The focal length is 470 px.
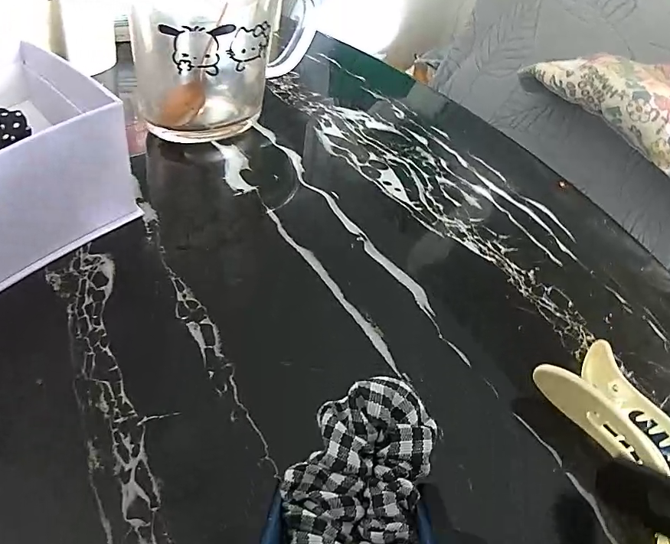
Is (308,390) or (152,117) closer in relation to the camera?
(308,390)

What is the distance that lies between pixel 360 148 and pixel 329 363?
15.8 cm

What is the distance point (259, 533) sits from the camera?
82mm

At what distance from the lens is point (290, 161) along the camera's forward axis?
0.825 ft

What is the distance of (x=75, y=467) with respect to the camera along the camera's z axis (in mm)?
116

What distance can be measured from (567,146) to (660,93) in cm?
13.7

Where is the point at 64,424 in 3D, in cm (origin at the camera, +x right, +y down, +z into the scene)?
(-8.7, 4.4, 12.6)

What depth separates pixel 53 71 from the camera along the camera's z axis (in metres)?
0.228

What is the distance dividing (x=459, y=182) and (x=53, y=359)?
0.222 m

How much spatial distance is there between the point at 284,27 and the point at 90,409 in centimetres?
47.7

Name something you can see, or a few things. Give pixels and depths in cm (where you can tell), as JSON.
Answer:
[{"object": "black-and-white checked scrunchie", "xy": [354, 511], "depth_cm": 9.5}, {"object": "black marble table", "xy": [206, 314], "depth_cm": 16.6}, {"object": "clip", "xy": [614, 412], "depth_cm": 13.3}, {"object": "glass mug", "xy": [206, 68]}]

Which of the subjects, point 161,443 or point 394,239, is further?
point 394,239

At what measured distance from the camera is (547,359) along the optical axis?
0.172 meters

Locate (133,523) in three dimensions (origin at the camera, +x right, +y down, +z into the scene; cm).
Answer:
(-5.7, 6.7, 10.7)

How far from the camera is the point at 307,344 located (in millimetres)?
162

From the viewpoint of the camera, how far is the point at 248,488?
12.1 cm

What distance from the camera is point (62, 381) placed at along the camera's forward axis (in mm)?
137

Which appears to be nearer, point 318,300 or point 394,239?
point 318,300
